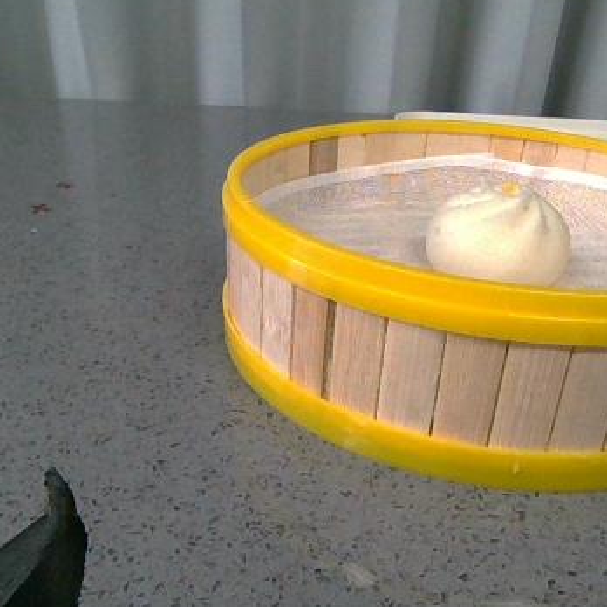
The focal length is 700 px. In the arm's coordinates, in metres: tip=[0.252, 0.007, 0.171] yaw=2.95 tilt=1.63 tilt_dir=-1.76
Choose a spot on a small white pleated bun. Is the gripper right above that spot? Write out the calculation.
Small white pleated bun: at (497, 238)
Where the gripper would land: below the image
Offset right in the image ~ 0.062 m
Offset up in the image ~ 0.176 m
Image right, in the arm's axes = (cos(yaw), sin(yaw)) = (cos(2.95), sin(2.95)) = (-0.982, 0.190)
Image up, in the arm's axes = (-sin(yaw), cos(yaw)) = (-0.190, -0.982)
Move = offset right * image right + offset up * image up = 0.062 * (-0.982, 0.190) + 0.176 * (-0.190, -0.982) = (-0.094, -0.161) m
Target = tip + move = (0.252, 0.007) + (-0.094, -0.161) = (0.158, -0.154) m
Length of the move = sqrt((-0.094)**2 + (-0.161)**2) = 0.186 m
Lined up (within 0.02 m)? 0.186 >= 0.02, so no
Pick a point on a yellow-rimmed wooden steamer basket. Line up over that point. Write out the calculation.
Yellow-rimmed wooden steamer basket: at (497, 381)
Where the gripper would land: below the image
Offset right in the image ~ 0.045 m
Offset up in the image ~ 0.096 m
Image right, in the arm's axes = (cos(yaw), sin(yaw)) = (cos(2.95), sin(2.95)) = (-0.982, 0.190)
Image up, in the arm's axes = (-sin(yaw), cos(yaw)) = (-0.190, -0.982)
Move = offset right * image right + offset up * image up = 0.045 * (-0.982, 0.190) + 0.096 * (-0.190, -0.982) = (-0.062, -0.086) m
Target = tip + move = (0.252, 0.007) + (-0.062, -0.086) = (0.190, -0.079) m
Length of the move = sqrt((-0.062)**2 + (-0.086)**2) = 0.106 m
Lined up already (within 0.02 m)? 0.106 >= 0.02, so no
